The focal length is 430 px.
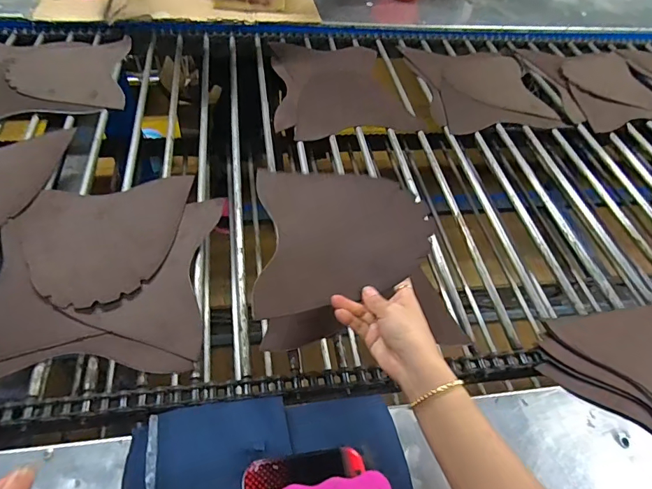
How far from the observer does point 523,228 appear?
701mm

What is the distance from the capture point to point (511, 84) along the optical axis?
953 millimetres

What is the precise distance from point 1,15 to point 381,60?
820 mm

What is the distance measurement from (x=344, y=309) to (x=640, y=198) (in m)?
0.613

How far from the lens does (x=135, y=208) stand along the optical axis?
619mm

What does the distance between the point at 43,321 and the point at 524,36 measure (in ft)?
3.929

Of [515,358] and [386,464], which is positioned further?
[515,358]

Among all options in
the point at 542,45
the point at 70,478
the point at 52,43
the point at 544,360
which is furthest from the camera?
the point at 542,45

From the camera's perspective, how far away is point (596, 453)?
0.471m

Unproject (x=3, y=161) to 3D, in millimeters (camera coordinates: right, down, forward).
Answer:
(-497, -127, 641)

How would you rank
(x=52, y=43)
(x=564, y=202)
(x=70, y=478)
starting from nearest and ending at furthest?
(x=70, y=478)
(x=564, y=202)
(x=52, y=43)

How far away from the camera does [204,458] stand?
40.1cm

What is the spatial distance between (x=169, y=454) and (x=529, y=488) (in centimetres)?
31.4

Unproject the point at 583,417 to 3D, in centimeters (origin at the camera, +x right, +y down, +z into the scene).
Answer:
(28.5, 19.2, 48.8)

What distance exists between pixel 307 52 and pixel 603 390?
0.823m

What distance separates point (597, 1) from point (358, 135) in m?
0.975

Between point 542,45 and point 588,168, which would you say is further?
point 542,45

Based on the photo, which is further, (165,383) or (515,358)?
(515,358)

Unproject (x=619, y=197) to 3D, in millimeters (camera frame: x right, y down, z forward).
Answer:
(502, -81, 756)

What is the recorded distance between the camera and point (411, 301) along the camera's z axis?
0.470 meters

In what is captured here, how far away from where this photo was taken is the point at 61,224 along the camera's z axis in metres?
0.575

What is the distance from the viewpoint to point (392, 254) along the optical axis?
0.509 m

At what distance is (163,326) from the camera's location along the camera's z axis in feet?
1.687
